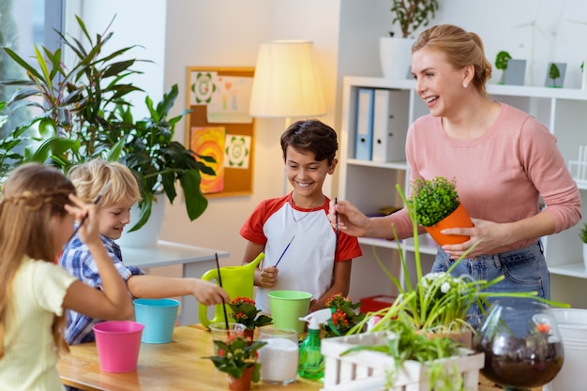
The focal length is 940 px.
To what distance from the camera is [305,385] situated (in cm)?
200

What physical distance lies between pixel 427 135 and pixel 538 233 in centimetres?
42

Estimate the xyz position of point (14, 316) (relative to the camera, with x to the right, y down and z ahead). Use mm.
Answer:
(-543, 235, 1832)

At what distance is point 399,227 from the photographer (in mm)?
2609

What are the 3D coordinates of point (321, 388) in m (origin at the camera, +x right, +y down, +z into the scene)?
(0.06, 0.40, 1.93)

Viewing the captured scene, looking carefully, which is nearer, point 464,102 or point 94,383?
point 94,383

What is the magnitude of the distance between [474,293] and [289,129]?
1123 millimetres

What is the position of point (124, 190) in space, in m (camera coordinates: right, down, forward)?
(-0.43, -0.01, 2.37)

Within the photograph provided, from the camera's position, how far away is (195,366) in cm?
211

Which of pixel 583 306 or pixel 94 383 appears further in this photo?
pixel 583 306

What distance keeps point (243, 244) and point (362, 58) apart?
1.09 meters

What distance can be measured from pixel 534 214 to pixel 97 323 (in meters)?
1.17

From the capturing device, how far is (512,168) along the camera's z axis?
2438 millimetres

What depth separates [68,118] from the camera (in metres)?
3.58

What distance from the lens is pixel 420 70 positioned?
2.48 metres

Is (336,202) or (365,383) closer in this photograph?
(365,383)

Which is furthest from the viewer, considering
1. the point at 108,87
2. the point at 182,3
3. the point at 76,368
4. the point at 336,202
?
the point at 182,3

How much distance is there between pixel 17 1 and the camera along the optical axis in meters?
4.27

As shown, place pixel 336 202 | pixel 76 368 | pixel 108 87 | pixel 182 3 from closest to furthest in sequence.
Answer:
pixel 76 368
pixel 336 202
pixel 108 87
pixel 182 3

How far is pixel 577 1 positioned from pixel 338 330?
251cm

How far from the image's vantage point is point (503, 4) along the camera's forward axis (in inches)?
170

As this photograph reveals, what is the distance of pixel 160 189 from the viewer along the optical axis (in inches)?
149

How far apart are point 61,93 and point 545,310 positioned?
2.30 m
